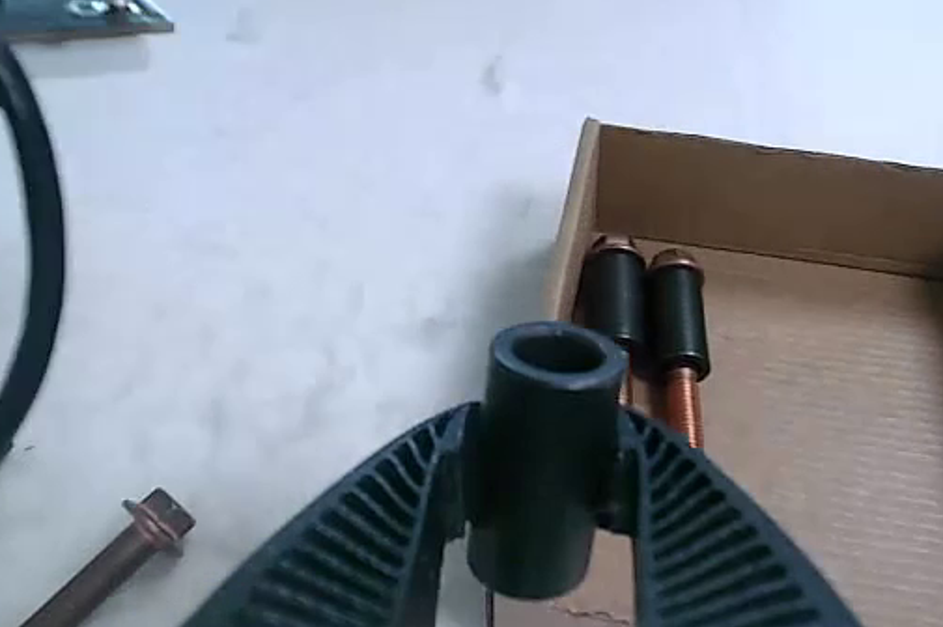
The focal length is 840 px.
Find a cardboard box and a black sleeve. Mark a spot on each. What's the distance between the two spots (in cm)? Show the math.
Cardboard box: pixel (798, 195), depth ≈ 27.7 cm
Black sleeve: pixel (551, 392), depth ≈ 11.4 cm
Difference across the image ≈ 9.0 cm
Depth difference = 27.7 - 11.4 = 16.3 cm
Straight-line distance = √(difference across the image² + depth difference²) = √(9.0² + 16.3²) = 18.6 cm
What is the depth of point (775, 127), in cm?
35.4
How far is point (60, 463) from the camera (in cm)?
24.2
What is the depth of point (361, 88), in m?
0.36
